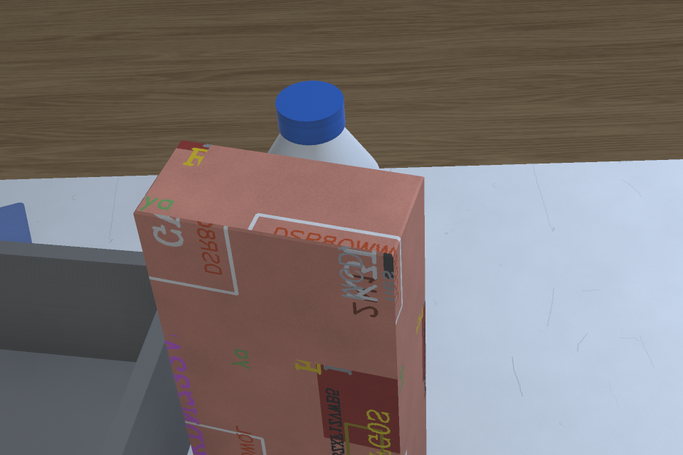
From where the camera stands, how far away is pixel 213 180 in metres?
0.391

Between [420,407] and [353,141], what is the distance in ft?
0.405

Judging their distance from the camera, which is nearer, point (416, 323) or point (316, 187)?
point (316, 187)

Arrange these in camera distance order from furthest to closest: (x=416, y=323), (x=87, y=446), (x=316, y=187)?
(x=87, y=446), (x=416, y=323), (x=316, y=187)

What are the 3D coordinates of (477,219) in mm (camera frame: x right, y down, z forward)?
(78, -5, 637)

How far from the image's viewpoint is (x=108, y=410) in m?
0.546

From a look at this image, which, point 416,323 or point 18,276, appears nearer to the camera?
point 416,323

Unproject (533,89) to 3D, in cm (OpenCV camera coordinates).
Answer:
(32.5, -23.4, 186.7)

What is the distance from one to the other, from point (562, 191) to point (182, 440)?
0.272 metres

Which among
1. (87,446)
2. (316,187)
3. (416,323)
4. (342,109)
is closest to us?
(316,187)

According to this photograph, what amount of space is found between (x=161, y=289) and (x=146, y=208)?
0.038 metres

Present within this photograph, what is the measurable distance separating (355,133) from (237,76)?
0.273 m

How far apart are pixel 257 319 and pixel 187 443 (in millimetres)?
150

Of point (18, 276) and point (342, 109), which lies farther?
point (18, 276)

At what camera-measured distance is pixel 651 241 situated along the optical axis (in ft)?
2.021

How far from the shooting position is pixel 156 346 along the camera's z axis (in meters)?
0.479

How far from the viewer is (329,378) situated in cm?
41.2

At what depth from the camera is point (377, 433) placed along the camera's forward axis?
1.399 ft

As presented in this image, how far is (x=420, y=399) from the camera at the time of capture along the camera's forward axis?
45.8 cm

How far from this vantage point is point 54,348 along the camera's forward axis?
57.2 centimetres

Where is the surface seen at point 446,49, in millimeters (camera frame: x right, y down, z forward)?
(187, -318, 1969)

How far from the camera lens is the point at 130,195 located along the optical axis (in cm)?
67.1

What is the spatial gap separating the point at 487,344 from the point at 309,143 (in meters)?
0.158
